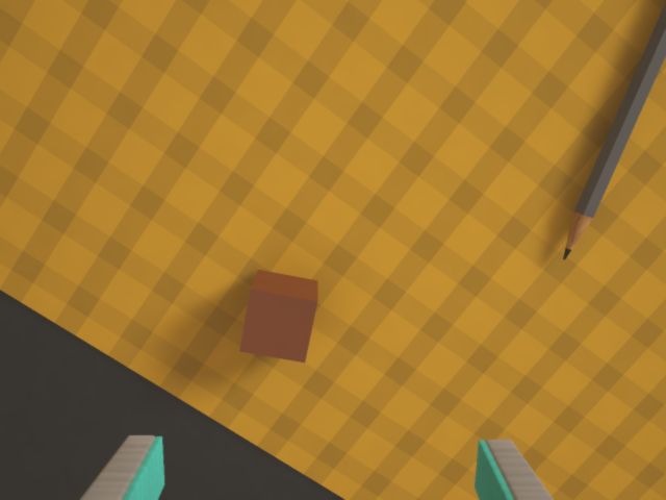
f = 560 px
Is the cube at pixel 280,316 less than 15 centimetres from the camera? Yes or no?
no
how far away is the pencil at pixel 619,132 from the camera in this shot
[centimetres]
22.5 centimetres
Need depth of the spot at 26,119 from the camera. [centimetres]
22.6 centimetres
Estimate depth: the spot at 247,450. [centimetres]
26.8 centimetres
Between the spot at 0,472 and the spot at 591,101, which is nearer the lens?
the spot at 591,101
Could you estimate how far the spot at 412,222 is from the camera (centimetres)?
24.1 centimetres
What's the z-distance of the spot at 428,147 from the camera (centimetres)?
23.3 centimetres
